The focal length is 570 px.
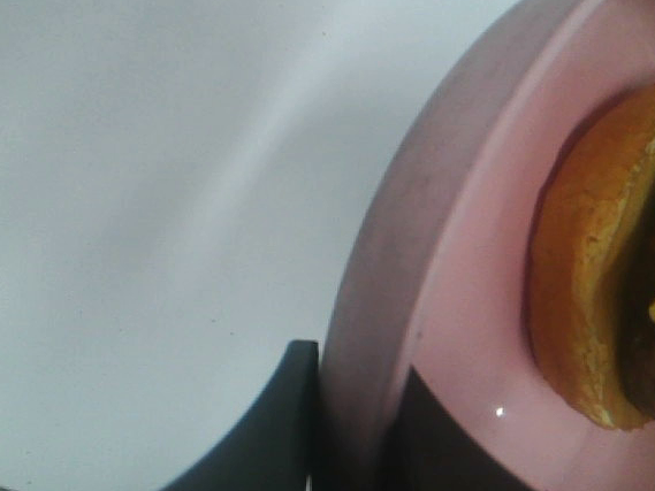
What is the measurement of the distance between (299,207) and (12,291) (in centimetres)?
12.6

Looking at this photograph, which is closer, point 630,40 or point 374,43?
point 630,40

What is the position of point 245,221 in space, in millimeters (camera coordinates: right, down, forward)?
(-37, -11, 265)

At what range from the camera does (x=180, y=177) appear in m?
0.244

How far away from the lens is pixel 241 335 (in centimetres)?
27.2

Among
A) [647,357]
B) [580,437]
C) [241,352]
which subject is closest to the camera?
[647,357]

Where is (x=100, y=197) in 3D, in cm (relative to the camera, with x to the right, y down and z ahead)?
(-8.8, -1.9, 22.7)

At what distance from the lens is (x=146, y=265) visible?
241 mm

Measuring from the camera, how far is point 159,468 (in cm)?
25.8

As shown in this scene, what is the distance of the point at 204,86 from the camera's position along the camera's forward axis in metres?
0.245

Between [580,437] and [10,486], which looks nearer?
[580,437]

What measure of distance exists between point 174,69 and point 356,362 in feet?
0.613

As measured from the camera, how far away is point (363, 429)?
0.083m

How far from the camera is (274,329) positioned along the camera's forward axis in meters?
0.282

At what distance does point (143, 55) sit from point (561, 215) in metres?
0.170

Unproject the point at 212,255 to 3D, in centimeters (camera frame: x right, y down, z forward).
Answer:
(-5.1, 0.5, 25.8)

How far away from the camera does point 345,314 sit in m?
0.093

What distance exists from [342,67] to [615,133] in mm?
165

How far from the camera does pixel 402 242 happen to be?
85 mm

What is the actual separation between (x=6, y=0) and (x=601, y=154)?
197 millimetres

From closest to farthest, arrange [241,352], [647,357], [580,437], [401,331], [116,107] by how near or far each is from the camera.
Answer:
[401,331]
[647,357]
[580,437]
[116,107]
[241,352]

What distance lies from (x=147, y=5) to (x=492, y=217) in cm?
16.6

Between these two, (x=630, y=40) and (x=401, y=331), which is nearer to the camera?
(x=401, y=331)
